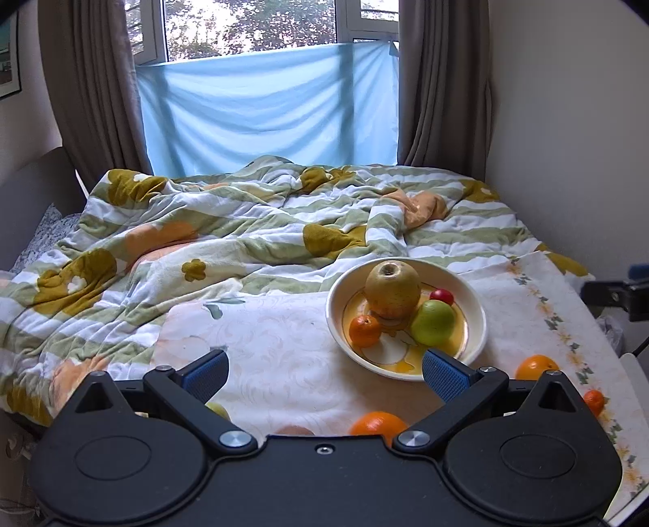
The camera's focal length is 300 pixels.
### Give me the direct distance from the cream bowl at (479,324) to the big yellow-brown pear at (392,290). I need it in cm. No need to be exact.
12 cm

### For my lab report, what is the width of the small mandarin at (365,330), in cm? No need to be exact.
4 cm

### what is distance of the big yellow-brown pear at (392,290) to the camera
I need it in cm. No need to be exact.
34 cm

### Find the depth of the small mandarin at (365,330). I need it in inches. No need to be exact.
13 in

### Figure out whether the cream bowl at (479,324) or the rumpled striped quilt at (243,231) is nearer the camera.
the cream bowl

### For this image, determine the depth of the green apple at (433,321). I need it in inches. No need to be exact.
12 in

